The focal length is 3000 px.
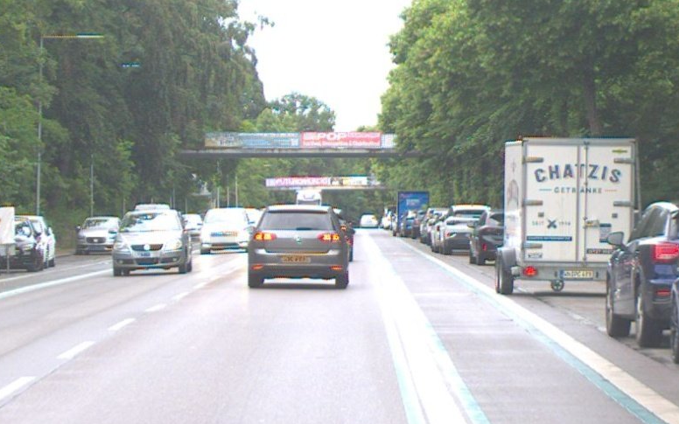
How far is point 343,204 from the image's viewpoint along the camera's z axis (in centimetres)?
5145

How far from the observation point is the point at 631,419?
65.3 ft

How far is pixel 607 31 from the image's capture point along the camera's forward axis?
7873cm

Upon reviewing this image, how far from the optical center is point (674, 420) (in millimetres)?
19850

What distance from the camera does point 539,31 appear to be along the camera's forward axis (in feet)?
260

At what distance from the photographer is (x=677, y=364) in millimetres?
26102
